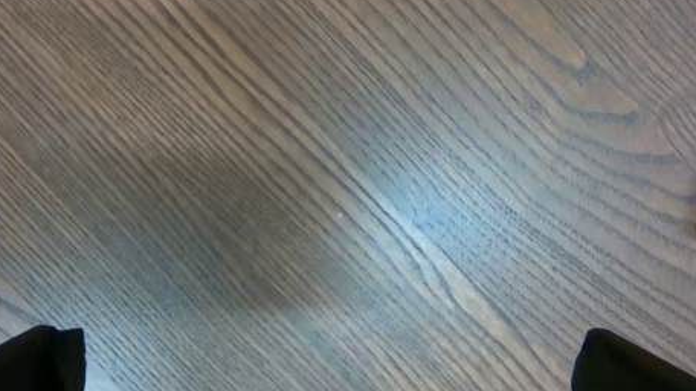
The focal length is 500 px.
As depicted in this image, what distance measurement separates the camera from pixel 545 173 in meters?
0.260

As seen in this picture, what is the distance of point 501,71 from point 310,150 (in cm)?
10.5

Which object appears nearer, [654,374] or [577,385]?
[654,374]

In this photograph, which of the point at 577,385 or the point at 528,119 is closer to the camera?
the point at 577,385

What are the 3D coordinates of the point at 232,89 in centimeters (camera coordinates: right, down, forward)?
(-5.6, -5.2, 23.7)

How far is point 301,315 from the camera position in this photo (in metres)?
0.247

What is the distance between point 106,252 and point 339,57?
0.149 meters

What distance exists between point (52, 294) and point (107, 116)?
9.0 cm

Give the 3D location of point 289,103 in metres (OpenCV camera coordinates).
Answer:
(-0.029, -0.045, 0.241)

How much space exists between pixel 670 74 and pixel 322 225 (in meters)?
0.197

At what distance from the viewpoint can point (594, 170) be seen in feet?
0.866

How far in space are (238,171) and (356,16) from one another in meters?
0.096

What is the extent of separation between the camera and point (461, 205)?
255 millimetres

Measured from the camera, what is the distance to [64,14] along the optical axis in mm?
224

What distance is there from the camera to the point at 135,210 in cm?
23.3

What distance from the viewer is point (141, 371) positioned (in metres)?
0.238

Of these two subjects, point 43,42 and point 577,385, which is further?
point 43,42

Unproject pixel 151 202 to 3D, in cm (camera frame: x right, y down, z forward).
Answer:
(-9.5, 0.3, 23.4)

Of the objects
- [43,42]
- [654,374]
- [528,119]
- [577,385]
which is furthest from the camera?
[528,119]

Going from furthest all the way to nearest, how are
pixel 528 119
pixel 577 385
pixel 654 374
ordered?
pixel 528 119 > pixel 577 385 > pixel 654 374

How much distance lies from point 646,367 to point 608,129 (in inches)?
8.32

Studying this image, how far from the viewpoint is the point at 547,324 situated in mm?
265

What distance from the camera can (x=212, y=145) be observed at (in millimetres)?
237
